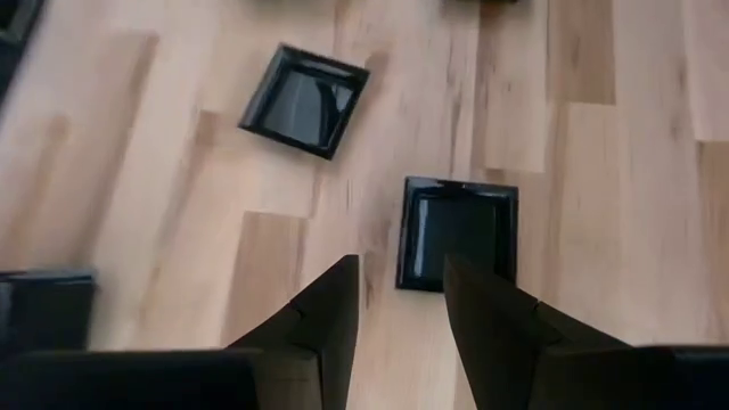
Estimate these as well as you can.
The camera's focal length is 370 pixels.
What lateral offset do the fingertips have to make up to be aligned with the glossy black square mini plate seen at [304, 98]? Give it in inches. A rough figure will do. Just about 2 in left.
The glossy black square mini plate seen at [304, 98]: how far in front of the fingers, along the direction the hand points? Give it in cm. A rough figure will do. Something like 15 cm.
